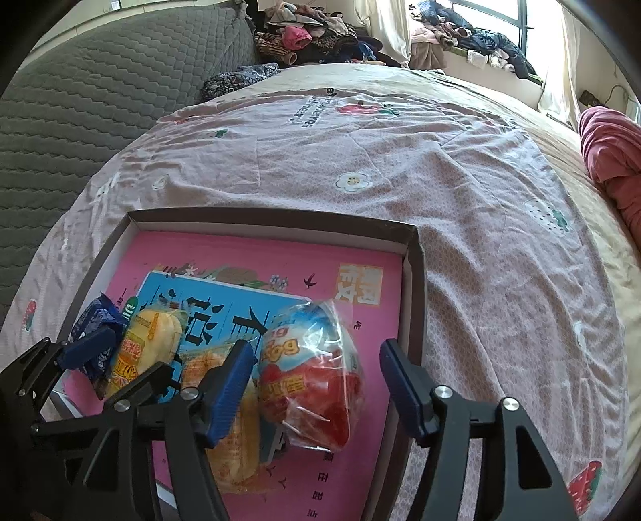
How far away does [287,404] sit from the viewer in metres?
0.09

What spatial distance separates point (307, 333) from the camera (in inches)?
4.25

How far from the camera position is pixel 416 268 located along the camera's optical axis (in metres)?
0.15

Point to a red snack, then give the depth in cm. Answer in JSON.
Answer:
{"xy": [312, 376], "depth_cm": 9.4}

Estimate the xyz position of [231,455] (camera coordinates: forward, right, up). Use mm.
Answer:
(93, -42, -86)

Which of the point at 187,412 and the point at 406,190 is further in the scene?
the point at 406,190

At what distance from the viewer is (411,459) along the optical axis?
10.9 centimetres

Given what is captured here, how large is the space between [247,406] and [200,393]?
5.1 cm

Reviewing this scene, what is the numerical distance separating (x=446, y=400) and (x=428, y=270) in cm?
12.1

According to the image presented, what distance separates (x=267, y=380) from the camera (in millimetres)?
99

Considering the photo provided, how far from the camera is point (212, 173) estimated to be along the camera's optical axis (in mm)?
274

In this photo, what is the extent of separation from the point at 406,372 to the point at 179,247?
0.737 ft

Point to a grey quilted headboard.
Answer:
(100, 92)

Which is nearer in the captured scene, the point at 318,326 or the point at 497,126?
the point at 318,326

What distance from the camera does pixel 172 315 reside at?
0.502ft

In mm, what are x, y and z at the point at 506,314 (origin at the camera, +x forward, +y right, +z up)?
(144, 142, -26)

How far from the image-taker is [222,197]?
0.23 meters

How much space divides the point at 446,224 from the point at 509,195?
0.403 feet

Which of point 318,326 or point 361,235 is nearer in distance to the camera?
point 318,326
